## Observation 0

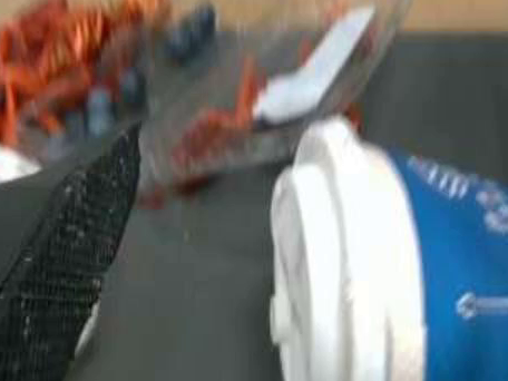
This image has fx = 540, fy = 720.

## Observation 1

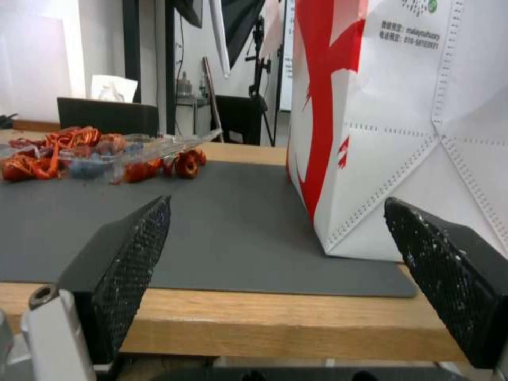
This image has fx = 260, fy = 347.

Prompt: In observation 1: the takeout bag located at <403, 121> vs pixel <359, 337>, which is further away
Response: takeout bag located at <403, 121>

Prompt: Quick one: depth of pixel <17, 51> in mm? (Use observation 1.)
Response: 709

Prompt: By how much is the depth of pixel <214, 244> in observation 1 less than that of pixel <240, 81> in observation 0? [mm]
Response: 88

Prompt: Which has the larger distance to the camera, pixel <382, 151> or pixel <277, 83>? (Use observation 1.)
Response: pixel <277, 83>

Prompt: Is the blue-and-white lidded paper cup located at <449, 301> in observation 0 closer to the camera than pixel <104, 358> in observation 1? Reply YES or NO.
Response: NO

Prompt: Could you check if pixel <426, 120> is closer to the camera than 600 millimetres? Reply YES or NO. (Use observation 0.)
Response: YES

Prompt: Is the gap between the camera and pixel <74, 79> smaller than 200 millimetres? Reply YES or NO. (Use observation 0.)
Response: NO

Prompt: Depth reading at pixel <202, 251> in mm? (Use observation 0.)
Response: 294

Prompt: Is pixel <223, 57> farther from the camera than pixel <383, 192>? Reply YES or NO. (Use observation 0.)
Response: YES

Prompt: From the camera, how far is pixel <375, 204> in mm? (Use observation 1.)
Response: 249

